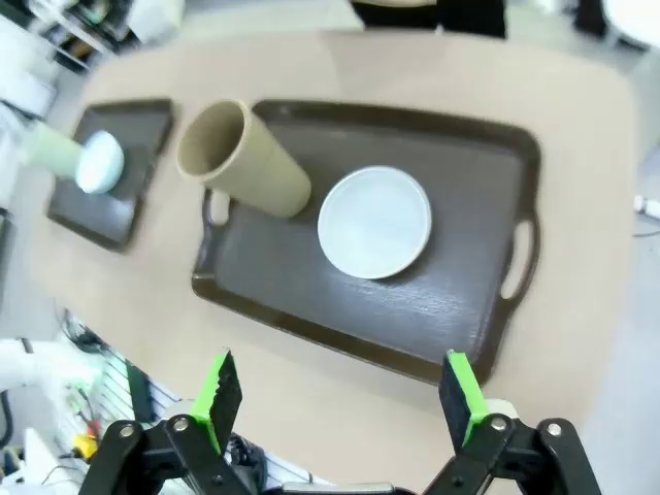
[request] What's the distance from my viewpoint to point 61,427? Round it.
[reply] The camera is 81 cm from point 61,427.
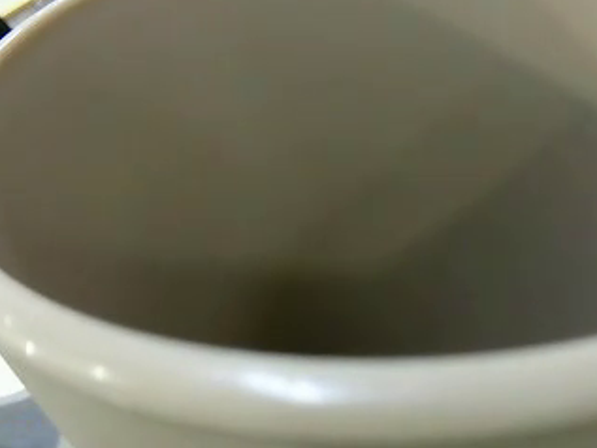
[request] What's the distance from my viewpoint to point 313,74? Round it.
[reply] The camera is 11 cm from point 313,74.
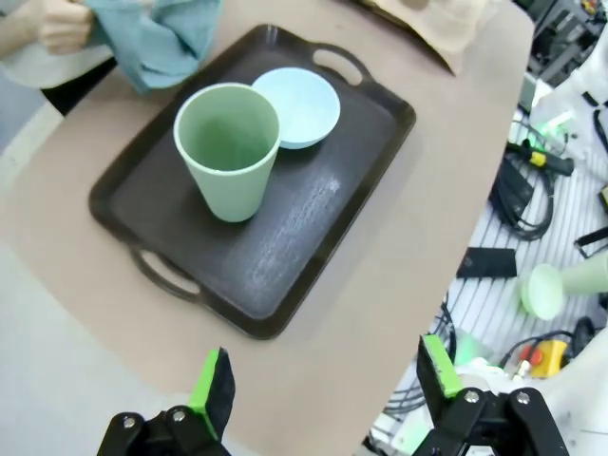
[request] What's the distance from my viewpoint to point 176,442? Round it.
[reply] The camera is 8 cm from point 176,442.
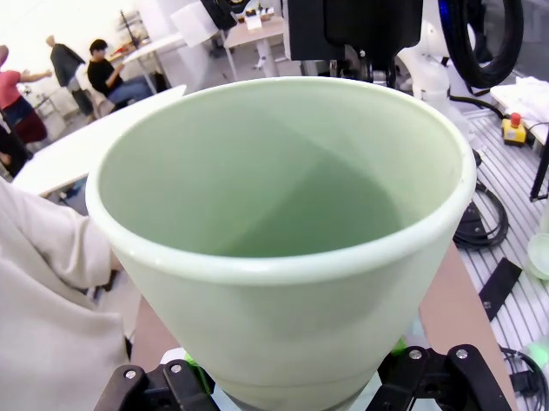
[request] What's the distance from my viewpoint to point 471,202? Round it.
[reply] The camera is 69 cm from point 471,202.
